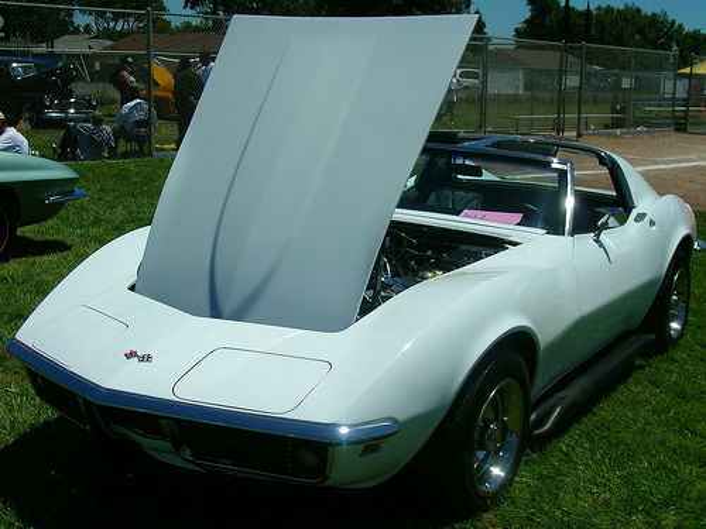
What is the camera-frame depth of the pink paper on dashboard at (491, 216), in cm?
390.8
